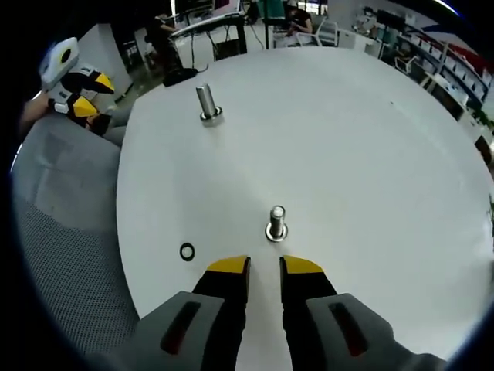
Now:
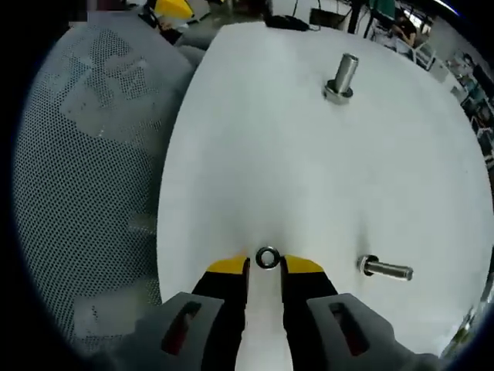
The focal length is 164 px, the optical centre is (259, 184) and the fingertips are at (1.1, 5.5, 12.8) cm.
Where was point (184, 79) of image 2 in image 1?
[114, 159]
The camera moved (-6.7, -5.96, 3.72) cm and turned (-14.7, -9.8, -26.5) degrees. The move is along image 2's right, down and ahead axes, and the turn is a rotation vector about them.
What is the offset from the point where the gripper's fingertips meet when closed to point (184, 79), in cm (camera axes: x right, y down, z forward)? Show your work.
In image 1: (114, 159)
Lens distortion: too large to triangulate
Estimated depth ≈ 19.2 cm
Right of the camera ≈ -11.6 cm
Down from the camera ≈ -15.9 cm
Offset = (right, down, depth) − fingertips = (-11.6, -15.9, 19.2) − (1.1, 5.5, 12.8) = (-12.7, -21.4, 6.4) cm
Is that point where the fingertips would close? no
